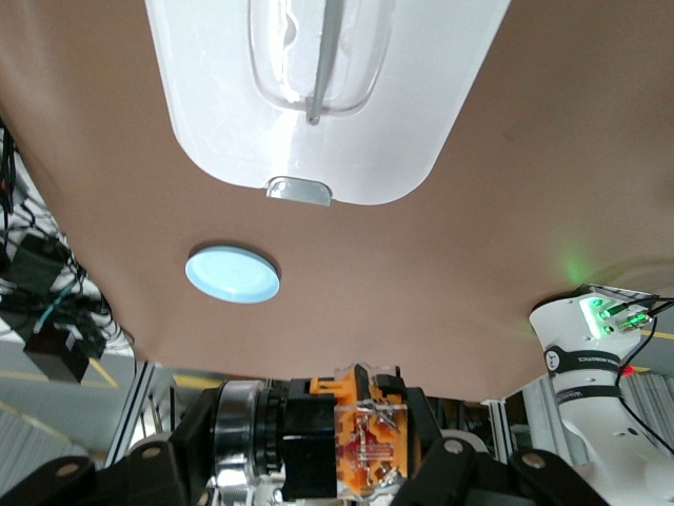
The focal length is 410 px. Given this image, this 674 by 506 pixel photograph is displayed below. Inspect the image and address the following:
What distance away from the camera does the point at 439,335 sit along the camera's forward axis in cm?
100.4

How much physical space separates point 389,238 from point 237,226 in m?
0.264

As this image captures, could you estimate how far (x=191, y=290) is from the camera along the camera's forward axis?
0.905 metres

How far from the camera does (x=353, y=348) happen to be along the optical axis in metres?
1.098

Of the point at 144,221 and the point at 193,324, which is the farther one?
the point at 193,324

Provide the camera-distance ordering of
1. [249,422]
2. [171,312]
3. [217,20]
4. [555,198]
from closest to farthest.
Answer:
[249,422] < [217,20] < [555,198] < [171,312]

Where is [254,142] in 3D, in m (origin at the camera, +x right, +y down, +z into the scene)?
(-0.076, -0.100, 0.365)

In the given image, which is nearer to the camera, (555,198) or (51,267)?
(555,198)

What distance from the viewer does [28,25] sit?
0.446m

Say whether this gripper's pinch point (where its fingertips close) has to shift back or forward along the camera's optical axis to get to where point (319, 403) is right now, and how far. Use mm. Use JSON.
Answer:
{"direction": "back", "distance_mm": 31}

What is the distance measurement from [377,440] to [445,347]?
97.8 centimetres

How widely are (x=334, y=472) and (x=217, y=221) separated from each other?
622 millimetres

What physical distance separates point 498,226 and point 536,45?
29.7 centimetres

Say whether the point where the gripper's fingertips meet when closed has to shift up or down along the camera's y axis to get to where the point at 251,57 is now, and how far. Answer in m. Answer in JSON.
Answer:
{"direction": "up", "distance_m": 0.207}

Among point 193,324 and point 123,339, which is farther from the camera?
point 123,339

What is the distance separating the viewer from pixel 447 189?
0.604m

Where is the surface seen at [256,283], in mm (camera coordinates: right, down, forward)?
(-171, 59, 843)

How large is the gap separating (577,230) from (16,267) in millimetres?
1093

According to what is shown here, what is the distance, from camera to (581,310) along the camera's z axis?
2.581ft

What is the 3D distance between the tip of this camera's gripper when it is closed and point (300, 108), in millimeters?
248

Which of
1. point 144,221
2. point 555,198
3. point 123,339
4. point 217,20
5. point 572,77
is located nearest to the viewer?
point 217,20

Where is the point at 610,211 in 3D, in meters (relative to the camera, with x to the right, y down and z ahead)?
(0.417, -0.067, 0.621)

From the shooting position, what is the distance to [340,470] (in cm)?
13.2

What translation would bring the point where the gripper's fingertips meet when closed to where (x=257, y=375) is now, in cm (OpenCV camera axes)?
(-25.9, 33.9, 117.5)

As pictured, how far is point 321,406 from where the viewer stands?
0.132 meters

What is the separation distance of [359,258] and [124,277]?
522mm

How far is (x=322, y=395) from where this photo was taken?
0.135 metres
